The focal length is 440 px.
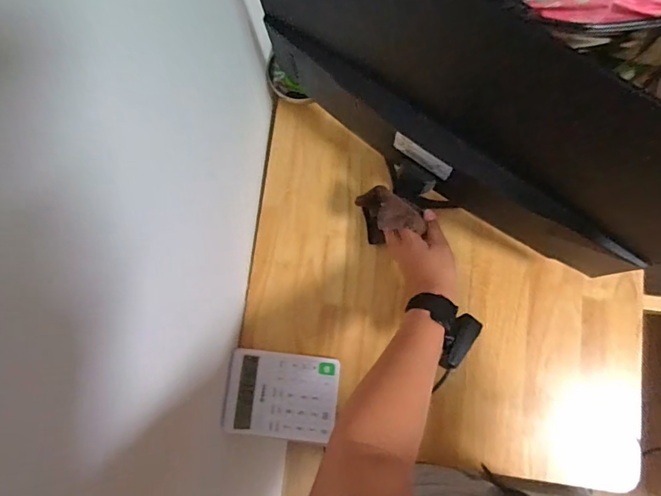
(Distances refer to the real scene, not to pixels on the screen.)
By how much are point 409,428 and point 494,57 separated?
0.394 m

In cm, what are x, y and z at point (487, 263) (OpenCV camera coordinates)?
(24.5, 2.4, 68.7)

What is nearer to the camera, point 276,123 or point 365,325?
point 365,325

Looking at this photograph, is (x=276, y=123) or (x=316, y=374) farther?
(x=276, y=123)

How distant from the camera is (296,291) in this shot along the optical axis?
0.705m

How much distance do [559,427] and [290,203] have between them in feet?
1.722

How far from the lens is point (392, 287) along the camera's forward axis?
682 millimetres

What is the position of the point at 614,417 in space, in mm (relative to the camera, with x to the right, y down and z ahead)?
(407, 244, 632)

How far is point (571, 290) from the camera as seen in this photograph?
0.671 metres

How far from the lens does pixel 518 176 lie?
0.507 meters

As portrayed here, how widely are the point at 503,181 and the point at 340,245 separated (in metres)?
0.277

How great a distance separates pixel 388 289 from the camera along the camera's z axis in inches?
26.90

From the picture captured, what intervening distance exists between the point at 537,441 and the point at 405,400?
0.323 meters

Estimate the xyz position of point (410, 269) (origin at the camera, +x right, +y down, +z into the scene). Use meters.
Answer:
(0.109, 0.030, 0.601)

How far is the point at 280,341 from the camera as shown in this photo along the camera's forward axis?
0.690 meters

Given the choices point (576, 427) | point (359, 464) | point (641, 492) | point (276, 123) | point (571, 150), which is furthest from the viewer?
point (641, 492)

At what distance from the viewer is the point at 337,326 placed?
69.2cm

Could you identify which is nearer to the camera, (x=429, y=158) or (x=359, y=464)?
(x=359, y=464)

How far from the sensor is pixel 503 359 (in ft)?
2.173

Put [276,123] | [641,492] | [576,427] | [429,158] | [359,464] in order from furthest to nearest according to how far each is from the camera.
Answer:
[641,492], [276,123], [576,427], [429,158], [359,464]

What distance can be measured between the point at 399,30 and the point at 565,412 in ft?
1.860

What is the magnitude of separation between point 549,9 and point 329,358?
1.841ft

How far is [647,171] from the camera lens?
0.420 metres
